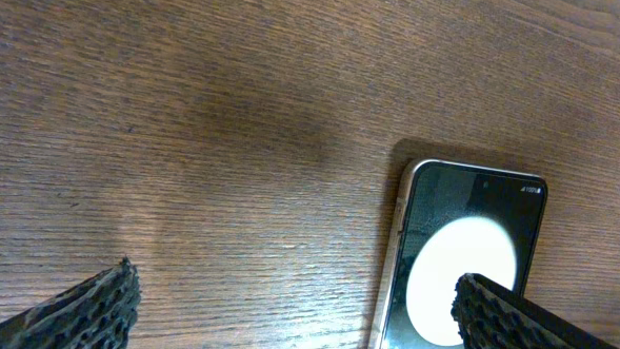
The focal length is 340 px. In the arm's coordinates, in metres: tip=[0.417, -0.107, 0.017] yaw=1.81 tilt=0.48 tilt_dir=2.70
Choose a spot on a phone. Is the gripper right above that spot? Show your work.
Phone: at (470, 206)
Where the gripper would land: (277, 256)
Gap right in the picture ≈ 0.077 m
Gap up in the picture ≈ 0.015 m
Picture right, in the arm's axes = (cos(yaw), sin(yaw)) = (cos(1.81), sin(1.81)) = (-0.237, 0.972)
Picture up, in the arm's axes = (-sin(yaw), cos(yaw)) = (-0.972, -0.237)
Move = gap right · picture right + gap up · picture up = 0.077 · (-0.237, 0.972) + 0.015 · (-0.972, -0.237) = (-0.033, 0.071) m
Target = tip + move = (0.417, -0.107) + (-0.033, 0.071) = (0.384, -0.036) m
Distance to move = √((-0.033)² + 0.071²) = 0.078 m
Lined up (within 0.02 m)? 0.078 ≥ 0.02, so no
